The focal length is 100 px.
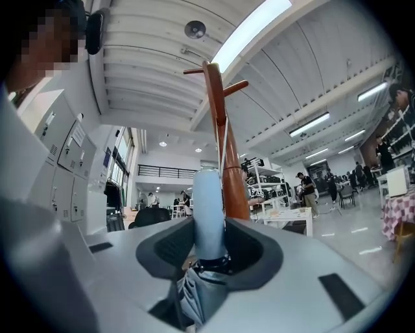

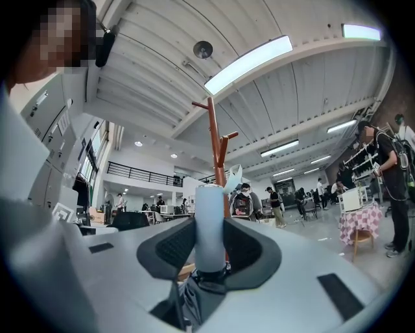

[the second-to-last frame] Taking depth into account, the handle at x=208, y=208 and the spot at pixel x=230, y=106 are 223 cm apart.
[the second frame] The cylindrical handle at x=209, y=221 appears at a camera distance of 9 cm.
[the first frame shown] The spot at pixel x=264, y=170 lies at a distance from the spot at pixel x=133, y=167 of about 697 cm.
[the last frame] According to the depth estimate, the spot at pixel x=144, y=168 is 629 cm from the camera.
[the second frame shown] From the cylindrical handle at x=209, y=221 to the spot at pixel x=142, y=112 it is 243 cm.
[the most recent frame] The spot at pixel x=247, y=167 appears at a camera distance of 457 cm.
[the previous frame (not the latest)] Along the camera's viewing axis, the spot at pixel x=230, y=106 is 182 cm out.
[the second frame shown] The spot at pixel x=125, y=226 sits 65 cm from the camera.
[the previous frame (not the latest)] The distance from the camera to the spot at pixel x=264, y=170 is 248 cm.
